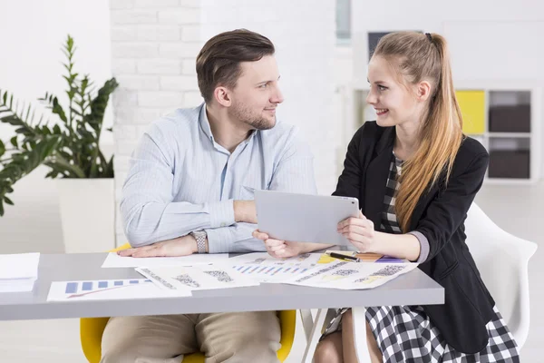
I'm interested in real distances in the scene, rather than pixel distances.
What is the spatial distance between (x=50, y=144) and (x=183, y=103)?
29.2 inches

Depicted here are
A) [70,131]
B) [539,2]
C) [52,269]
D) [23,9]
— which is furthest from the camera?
[23,9]

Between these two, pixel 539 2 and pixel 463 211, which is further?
pixel 539 2

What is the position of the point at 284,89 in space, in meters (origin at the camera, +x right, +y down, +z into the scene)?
(0.07, -0.55, 4.92)

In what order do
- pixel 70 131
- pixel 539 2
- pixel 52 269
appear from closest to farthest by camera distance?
pixel 52 269 → pixel 70 131 → pixel 539 2

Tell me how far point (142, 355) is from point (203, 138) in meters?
0.71

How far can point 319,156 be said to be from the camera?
5277mm

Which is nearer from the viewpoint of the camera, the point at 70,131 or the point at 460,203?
the point at 460,203

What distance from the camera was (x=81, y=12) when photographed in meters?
10.7

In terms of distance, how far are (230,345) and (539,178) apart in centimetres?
706

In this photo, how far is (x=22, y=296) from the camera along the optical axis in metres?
1.73

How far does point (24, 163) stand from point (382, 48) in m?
2.69

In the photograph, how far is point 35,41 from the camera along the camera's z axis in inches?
416

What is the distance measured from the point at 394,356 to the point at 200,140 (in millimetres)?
875

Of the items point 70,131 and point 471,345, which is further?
point 70,131

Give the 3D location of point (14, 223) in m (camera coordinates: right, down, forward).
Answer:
(-2.04, 0.33, 6.45)

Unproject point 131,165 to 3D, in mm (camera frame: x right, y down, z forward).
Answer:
(-420, -48, 2449)

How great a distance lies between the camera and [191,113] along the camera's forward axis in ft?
8.28

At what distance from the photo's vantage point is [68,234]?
4.80m

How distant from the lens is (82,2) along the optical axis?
10.7m

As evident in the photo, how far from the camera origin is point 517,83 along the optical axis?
8188 millimetres

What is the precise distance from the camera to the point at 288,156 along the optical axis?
2.50m

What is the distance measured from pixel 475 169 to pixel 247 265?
0.69 meters
